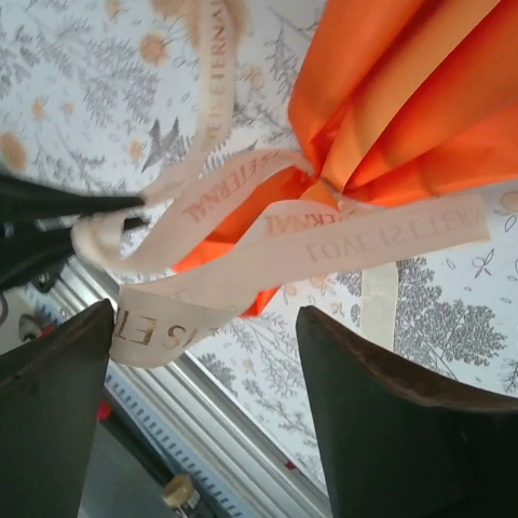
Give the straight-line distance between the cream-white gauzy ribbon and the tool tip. 1.7 centimeters
